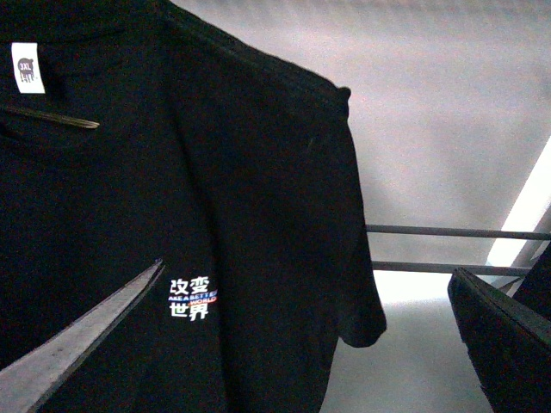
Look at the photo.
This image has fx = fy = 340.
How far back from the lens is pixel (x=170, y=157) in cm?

22.4 cm

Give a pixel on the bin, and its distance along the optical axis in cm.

I can't see the bin here.

